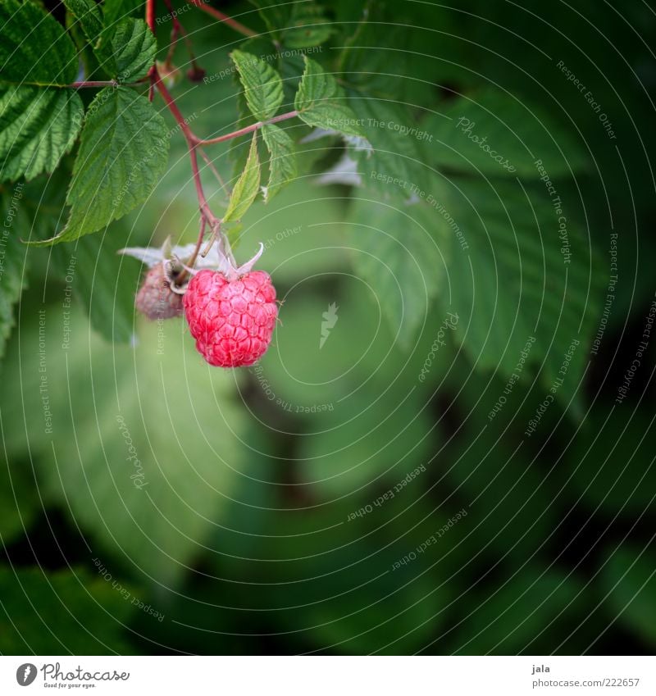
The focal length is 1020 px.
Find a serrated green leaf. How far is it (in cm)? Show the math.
Position in the image: (503, 138)
Endpoints: (422, 125), (585, 152)
Size in pixels = √((585 - 422)² + (152 - 125)²) = 165 px
True size ≈ 4.3 cm
Depth = focal length · true size / size in pixels = 1020 · 4.3 / 165 = 26.6 cm
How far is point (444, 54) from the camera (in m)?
0.26
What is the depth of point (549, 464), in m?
0.32
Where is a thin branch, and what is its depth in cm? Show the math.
Position in the image: (248, 129)
Endpoints: (197, 144), (298, 112)
Size in pixels = √((298 - 197)² + (144 - 112)²) = 106 px
True size ≈ 2.1 cm
Depth = focal length · true size / size in pixels = 1020 · 2.1 / 106 = 20.2 cm
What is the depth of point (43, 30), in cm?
19.4
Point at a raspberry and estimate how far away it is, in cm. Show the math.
Position in the image: (230, 316)
Endpoints: (218, 271), (244, 365)
Size in pixels = √((244 - 218)² + (365 - 271)²) = 98 px
True size ≈ 1.9 cm
Depth = focal length · true size / size in pixels = 1020 · 1.9 / 98 = 19.8 cm
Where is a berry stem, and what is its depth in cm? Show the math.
Position in the image: (196, 174)
Endpoints: (155, 65), (230, 261)
Size in pixels = √((230 - 155)² + (261 - 65)²) = 210 px
True size ≈ 4.1 cm
Depth = focal length · true size / size in pixels = 1020 · 4.1 / 210 = 19.9 cm
